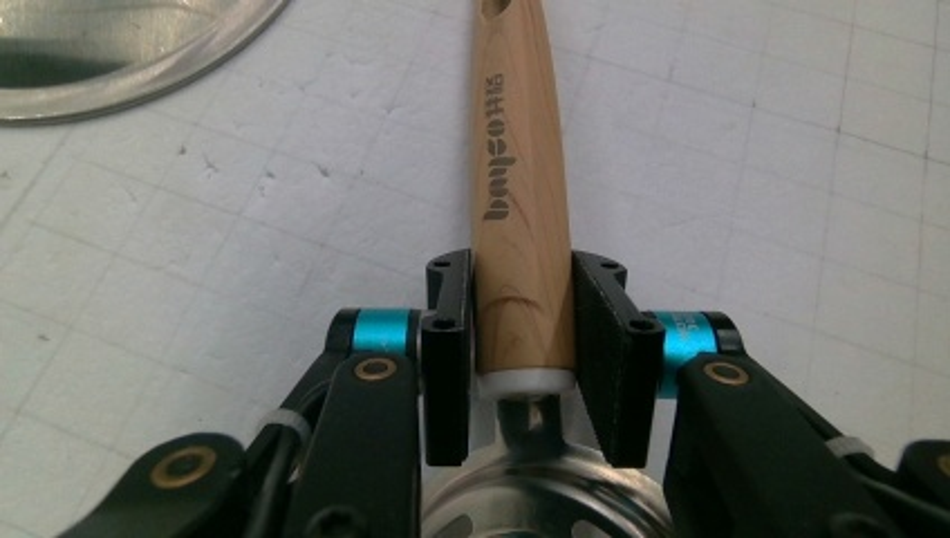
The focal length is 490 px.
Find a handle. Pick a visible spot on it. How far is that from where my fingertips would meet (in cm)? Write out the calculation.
Where the fingertips would meet: pixel (516, 301), depth ~ 11.4 cm
Handle: pixel (518, 191), depth ~ 9.2 cm
Ahead = object depth - fingertip depth = 9.2 - 11.4 = -2.2 cm
Right of the fingertips ~ -0.1 cm
Down from the fingertips ~ -2.2 cm
Total distance = sqrt(ahead**2 + right**2 + down**2) = sqrt((-2.2)**2 + (-0.1)**2 + (-2.2)**2) = 3.1 cm
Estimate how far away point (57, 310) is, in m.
0.116
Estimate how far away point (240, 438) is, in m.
0.107
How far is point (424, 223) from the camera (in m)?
0.125
